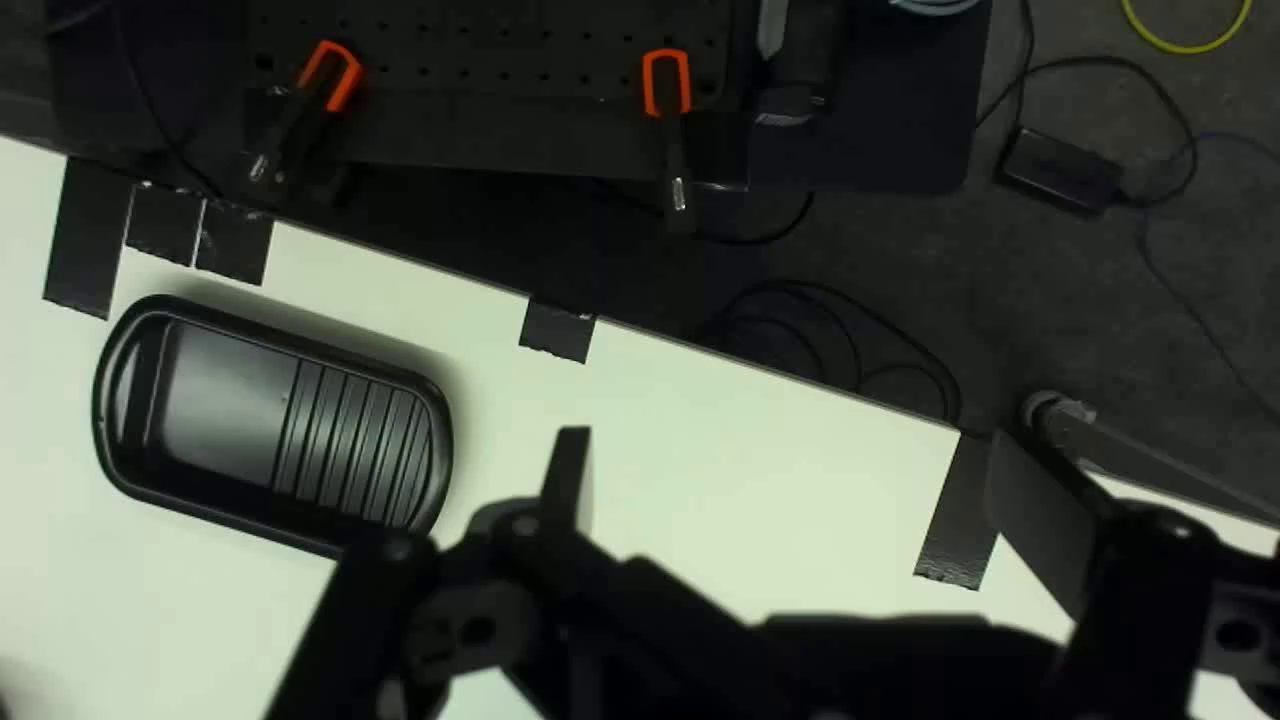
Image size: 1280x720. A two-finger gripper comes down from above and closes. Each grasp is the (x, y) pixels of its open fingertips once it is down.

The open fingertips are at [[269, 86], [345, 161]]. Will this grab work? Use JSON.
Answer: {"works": true}

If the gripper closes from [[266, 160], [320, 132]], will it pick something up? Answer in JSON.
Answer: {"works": false, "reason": "too_narrow"}

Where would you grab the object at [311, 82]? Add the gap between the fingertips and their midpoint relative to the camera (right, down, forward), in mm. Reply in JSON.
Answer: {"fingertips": [[279, 103], [334, 146]], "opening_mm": 45, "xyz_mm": [-229, -162, 500]}

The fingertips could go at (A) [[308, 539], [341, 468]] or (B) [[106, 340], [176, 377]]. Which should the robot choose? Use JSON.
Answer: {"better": "B", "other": "off_balance"}

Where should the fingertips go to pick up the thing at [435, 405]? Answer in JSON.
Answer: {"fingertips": [[281, 296], [291, 375]]}

